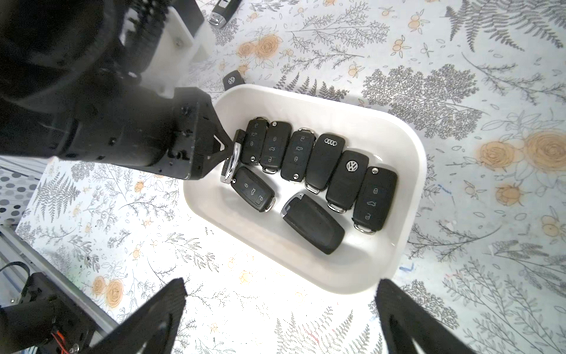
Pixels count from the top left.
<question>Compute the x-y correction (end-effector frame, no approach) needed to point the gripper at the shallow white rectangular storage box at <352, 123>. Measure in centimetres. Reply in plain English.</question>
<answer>7.6 cm to the right and 4.1 cm up, then it's aligned.</answer>
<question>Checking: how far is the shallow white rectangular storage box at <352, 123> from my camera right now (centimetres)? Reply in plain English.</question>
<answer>It's 21.4 cm away.</answer>
